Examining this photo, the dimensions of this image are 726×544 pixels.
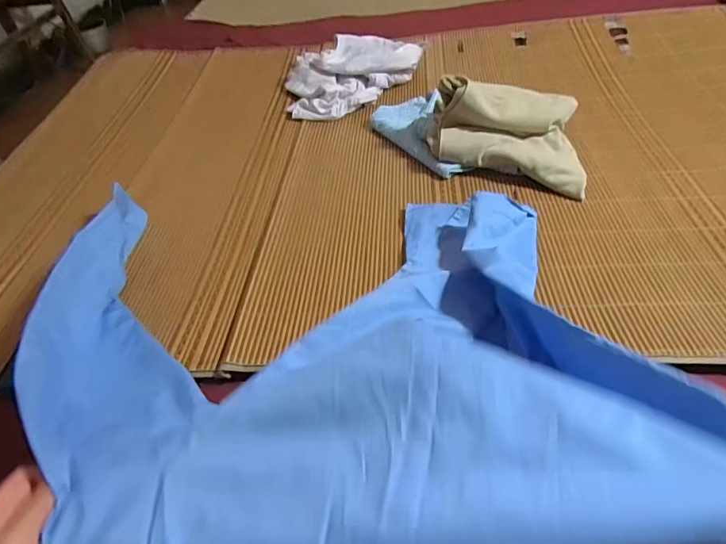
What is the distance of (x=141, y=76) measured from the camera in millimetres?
1069

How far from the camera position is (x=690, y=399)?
344 millimetres

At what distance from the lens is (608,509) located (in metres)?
0.292

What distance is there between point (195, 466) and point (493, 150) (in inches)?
23.35

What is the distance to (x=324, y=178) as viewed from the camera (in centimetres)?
77.6

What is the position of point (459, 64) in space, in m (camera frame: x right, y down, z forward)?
(0.222, -0.478, 1.037)

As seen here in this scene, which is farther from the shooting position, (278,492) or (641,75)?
(641,75)

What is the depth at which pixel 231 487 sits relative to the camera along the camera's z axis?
0.342 metres

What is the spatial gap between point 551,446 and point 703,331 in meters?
0.331

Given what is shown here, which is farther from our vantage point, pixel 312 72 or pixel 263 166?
pixel 312 72

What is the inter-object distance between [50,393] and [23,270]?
1.076 feet

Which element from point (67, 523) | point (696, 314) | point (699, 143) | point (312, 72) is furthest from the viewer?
point (312, 72)

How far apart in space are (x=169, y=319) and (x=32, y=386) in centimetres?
16.6

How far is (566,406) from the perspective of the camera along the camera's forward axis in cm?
33.3

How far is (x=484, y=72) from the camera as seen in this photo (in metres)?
1.008

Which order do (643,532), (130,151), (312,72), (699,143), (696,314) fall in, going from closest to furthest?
(643,532)
(696,314)
(699,143)
(130,151)
(312,72)

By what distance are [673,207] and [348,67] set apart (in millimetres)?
665

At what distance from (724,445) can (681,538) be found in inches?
2.94

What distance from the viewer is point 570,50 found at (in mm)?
1014

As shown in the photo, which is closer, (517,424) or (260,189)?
(517,424)

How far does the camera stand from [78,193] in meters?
0.787

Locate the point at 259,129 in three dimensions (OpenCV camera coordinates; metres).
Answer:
(-0.205, -0.284, 0.906)

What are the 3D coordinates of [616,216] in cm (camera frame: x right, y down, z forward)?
(37.0, -8.1, 65.3)
